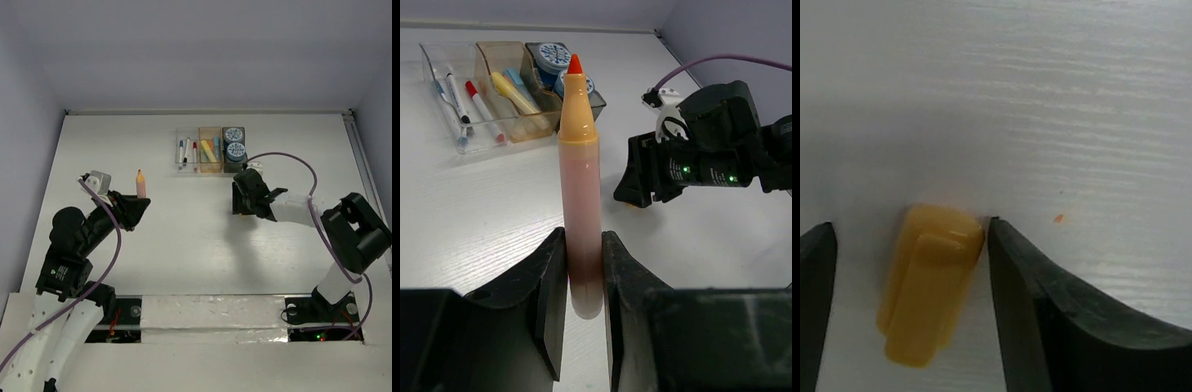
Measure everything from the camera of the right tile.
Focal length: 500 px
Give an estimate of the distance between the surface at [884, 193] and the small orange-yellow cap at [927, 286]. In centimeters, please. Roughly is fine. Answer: 3
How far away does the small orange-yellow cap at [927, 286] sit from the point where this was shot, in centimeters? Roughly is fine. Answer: 15
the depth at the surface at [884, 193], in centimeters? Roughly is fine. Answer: 15
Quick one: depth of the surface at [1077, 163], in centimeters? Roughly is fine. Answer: 15
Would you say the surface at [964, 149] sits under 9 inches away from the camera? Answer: yes
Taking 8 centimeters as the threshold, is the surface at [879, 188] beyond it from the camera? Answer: yes
